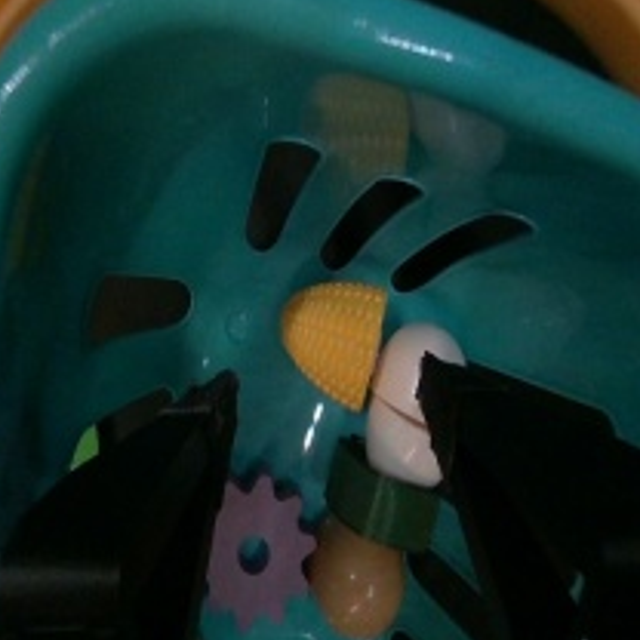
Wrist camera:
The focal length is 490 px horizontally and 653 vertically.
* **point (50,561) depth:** 7 centimeters
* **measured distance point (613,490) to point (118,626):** 8 centimeters
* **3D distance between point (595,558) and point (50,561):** 8 centimeters
